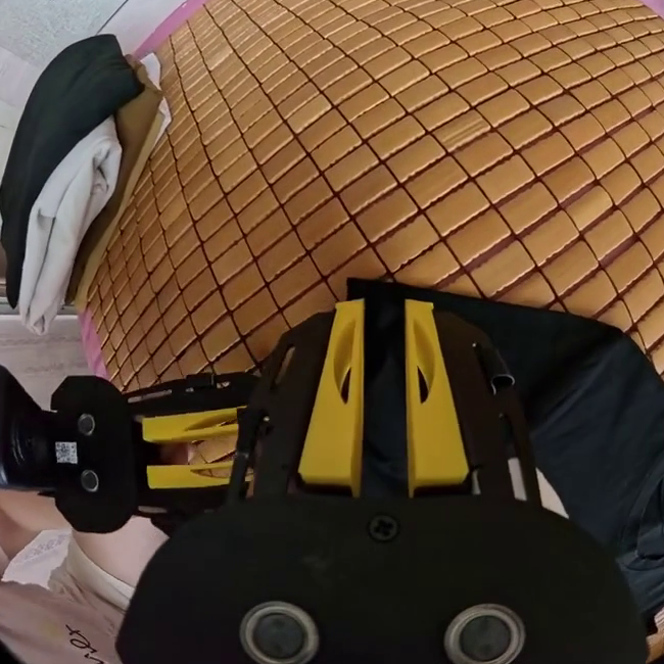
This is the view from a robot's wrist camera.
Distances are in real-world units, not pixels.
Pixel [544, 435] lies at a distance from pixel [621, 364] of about 10 centimeters.
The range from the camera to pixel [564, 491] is 20 centimeters.
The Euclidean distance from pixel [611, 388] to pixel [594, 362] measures 4 centimeters.
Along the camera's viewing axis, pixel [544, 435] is 20 centimeters out.
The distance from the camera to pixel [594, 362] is 18 centimeters.
